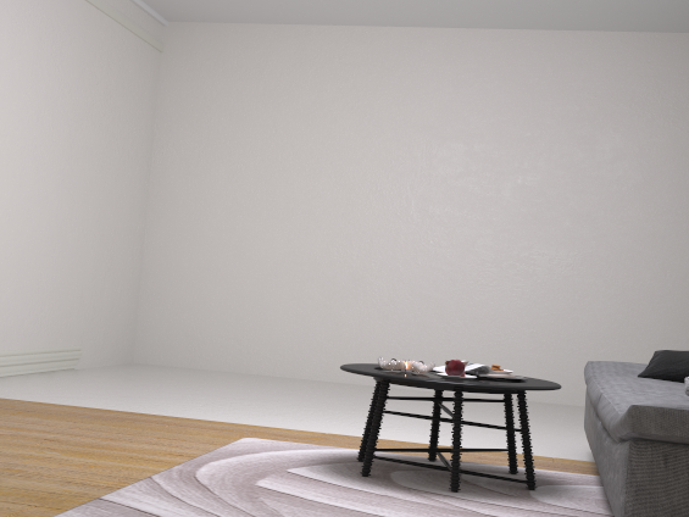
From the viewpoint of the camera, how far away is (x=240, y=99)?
9.91m

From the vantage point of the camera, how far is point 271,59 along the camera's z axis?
389 inches

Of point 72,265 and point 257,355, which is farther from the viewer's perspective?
point 257,355

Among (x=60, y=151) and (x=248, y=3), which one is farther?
(x=248, y=3)

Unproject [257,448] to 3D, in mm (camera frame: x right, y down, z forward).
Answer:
(-402, 876, 5013)

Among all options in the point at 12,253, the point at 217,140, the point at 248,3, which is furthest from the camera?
the point at 217,140

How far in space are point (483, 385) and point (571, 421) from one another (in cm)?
380

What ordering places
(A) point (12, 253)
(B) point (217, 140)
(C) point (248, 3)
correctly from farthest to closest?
(B) point (217, 140)
(C) point (248, 3)
(A) point (12, 253)

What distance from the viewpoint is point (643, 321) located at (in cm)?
917

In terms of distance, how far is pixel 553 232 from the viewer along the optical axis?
9344 mm

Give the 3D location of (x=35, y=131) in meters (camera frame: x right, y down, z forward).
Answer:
(-2.24, -0.92, 7.72)

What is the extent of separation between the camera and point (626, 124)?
30.5ft

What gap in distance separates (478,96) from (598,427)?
210 inches

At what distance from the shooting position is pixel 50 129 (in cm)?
795

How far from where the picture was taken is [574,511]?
13.4 feet

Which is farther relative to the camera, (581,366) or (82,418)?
(581,366)

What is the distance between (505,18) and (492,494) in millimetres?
5755

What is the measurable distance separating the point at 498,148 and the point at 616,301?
5.42ft

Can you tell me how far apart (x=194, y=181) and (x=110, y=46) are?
158cm

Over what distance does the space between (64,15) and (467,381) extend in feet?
16.6

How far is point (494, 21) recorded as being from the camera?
9.27 m

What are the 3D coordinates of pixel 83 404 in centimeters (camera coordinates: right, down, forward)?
(-154, 86, 636)

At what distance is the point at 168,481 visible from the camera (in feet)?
13.1
